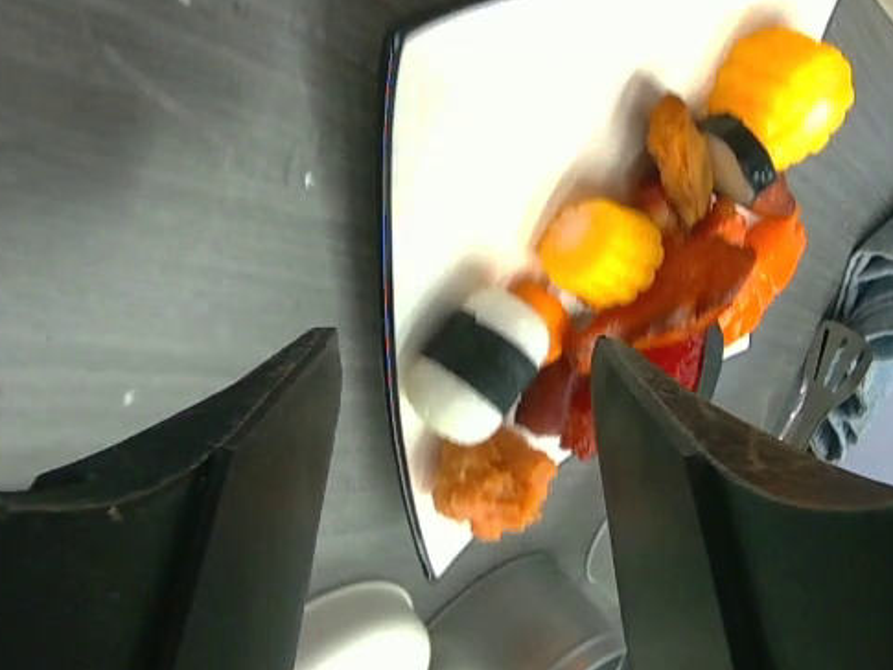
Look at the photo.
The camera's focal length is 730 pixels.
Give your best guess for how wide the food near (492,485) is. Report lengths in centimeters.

4 centimeters

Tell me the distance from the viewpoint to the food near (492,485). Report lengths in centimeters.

24 centimeters

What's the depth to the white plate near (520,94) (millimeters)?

208 millimeters

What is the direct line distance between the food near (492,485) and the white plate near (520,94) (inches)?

5 inches

